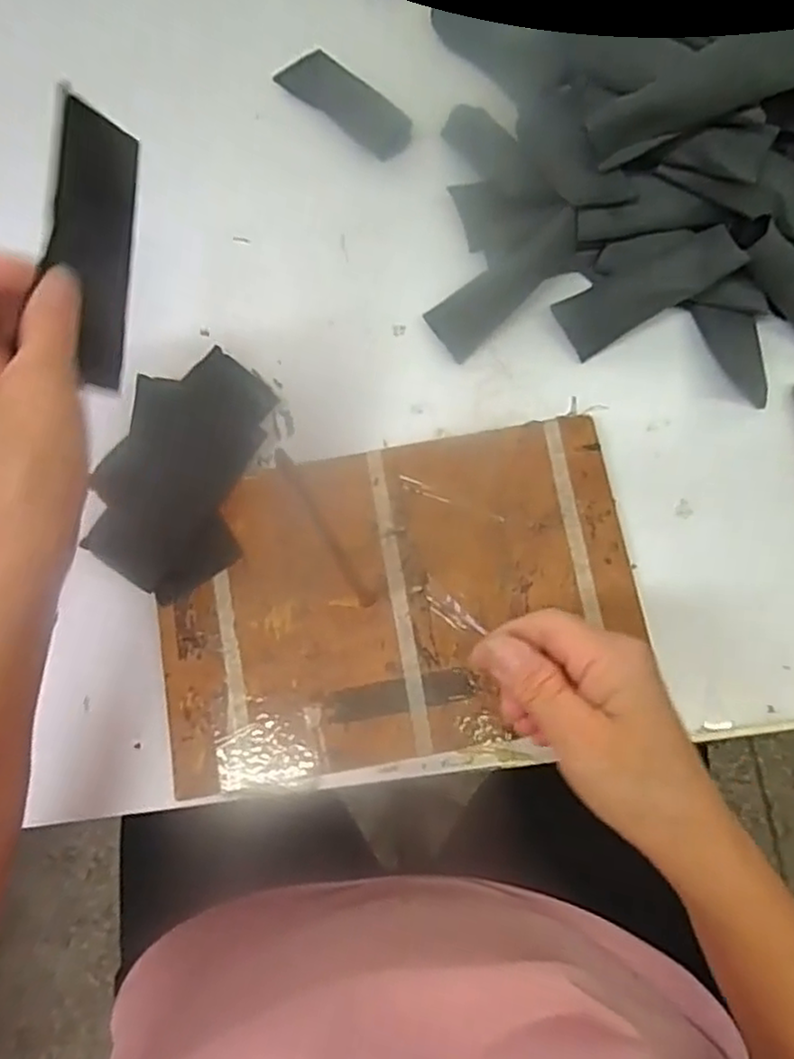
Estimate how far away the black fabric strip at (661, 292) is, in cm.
41.3
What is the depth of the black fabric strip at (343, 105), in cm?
47.8
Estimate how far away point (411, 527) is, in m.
0.393
